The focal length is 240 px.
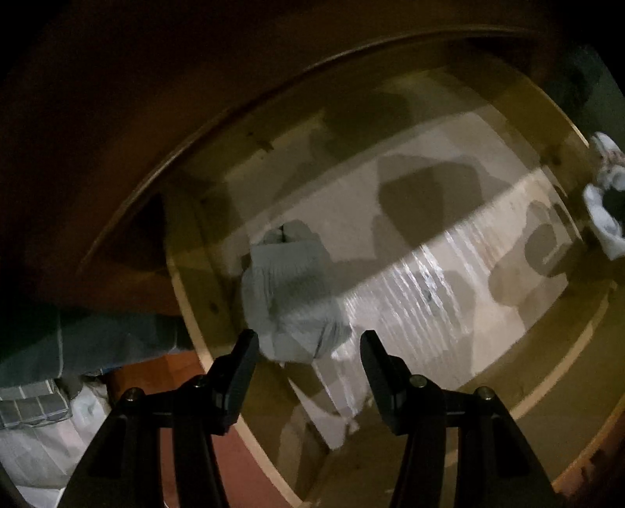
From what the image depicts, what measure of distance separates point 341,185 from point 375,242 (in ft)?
0.198

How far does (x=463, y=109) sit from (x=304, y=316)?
279mm

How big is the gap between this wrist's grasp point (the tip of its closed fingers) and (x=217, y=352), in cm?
6.5

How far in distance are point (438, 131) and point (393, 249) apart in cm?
13.9

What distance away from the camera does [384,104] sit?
20.8 cm

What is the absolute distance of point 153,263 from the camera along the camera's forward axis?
5.94 inches

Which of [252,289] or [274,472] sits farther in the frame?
[252,289]

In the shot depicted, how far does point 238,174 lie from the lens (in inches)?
9.20

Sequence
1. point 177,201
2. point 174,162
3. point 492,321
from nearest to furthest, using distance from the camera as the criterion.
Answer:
1. point 174,162
2. point 492,321
3. point 177,201

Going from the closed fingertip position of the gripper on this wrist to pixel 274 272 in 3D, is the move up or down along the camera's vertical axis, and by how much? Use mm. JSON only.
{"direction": "up", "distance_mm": 32}

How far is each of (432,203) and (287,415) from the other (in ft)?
0.689

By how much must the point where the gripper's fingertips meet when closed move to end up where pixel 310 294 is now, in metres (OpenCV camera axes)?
(0.001, -0.017, 0.037)

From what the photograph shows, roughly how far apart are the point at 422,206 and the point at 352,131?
10.4 cm

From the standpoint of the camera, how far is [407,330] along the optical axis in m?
0.171

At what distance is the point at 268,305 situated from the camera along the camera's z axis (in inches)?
6.45

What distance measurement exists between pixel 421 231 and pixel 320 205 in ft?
0.294

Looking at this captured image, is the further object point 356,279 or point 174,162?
point 356,279

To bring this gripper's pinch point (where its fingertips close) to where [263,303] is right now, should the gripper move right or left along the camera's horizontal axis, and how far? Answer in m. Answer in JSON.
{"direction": "left", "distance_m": 0.031}

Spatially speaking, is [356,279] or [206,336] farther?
[356,279]

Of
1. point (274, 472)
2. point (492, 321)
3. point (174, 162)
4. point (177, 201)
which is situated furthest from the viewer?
point (177, 201)

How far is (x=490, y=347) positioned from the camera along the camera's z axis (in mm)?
148

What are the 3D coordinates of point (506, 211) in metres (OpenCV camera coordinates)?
(0.183, -0.053, 0.161)

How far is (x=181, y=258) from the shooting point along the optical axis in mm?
164

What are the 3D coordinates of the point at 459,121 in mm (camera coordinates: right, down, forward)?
(163, -159, 184)

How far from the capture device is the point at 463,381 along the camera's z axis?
0.150 meters

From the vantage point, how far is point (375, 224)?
0.191 m

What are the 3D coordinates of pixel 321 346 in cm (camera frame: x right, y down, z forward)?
(0.9, 5.4, 16.0)
